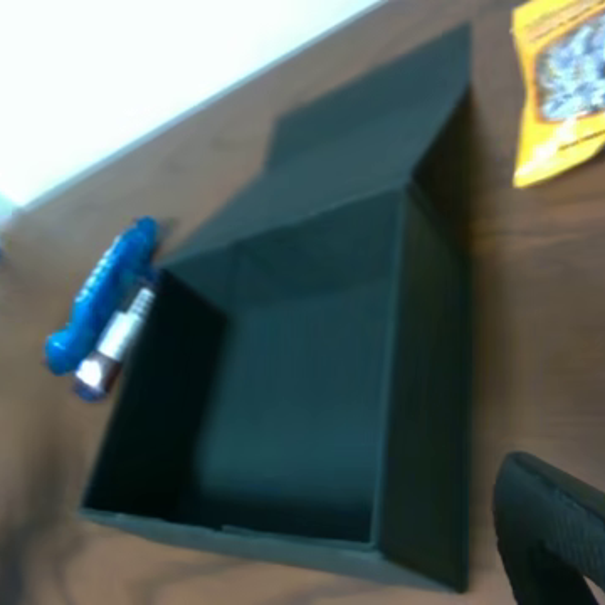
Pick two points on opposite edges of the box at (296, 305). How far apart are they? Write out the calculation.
Actual size ~ 20.9 cm
Endpoints: (155, 303), (468, 309)
Apparent size = sqrt((468 - 155)**2 + (309 - 303)**2) = 313 px
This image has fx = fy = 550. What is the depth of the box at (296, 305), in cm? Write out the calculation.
Distance from the camera = focal length * actual size / apparent size = 550 * 20.9 / 313 = 36.7 cm
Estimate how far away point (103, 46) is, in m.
0.736
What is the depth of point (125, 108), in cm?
81.1
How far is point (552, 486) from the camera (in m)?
0.081
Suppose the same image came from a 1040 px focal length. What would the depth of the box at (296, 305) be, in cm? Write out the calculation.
Distance from the camera = focal length * actual size / apparent size = 1040 * 20.9 / 313 = 69.4 cm
